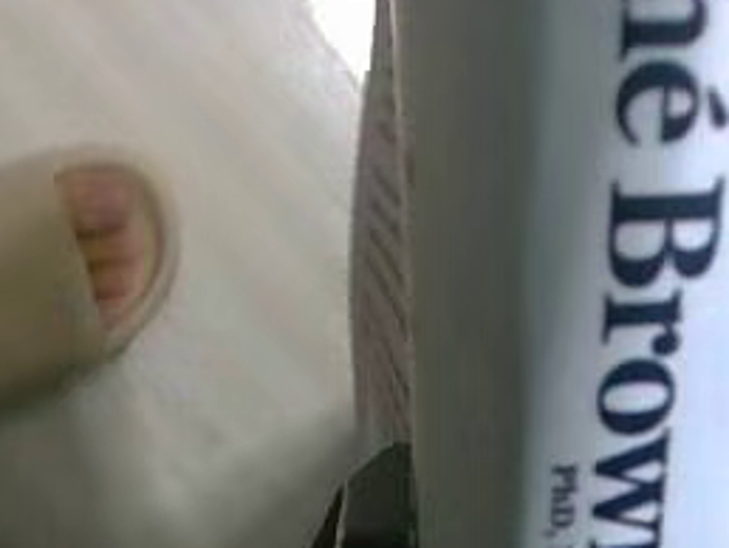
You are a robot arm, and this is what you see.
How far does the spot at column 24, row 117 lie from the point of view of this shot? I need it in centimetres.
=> Close to 60.3 centimetres.
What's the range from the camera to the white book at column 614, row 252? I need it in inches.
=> Maybe 2.1 inches.
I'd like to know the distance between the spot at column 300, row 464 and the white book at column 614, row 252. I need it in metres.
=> Roughly 0.598 metres in a straight line.
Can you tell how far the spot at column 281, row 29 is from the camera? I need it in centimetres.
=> I'd say 61.3 centimetres.
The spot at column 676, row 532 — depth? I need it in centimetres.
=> 5.5 centimetres, roughly.
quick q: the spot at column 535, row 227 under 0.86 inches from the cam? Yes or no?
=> No
